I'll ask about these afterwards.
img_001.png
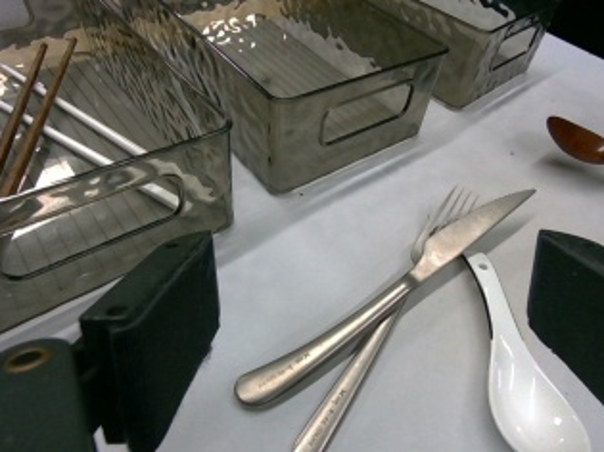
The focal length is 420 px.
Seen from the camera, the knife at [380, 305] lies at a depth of 23 centimetres.
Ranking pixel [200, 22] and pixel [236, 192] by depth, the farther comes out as pixel [200, 22].
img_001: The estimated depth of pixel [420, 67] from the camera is 28 centimetres.
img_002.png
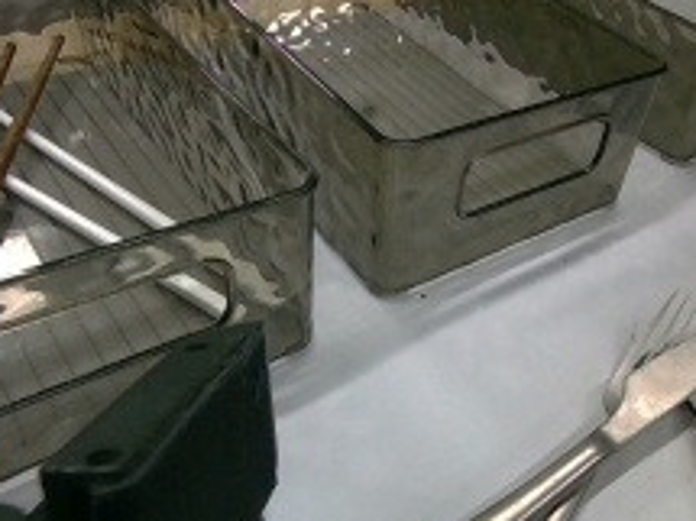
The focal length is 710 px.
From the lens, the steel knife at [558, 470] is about 22 centimetres away.
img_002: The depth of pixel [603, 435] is 23 centimetres.
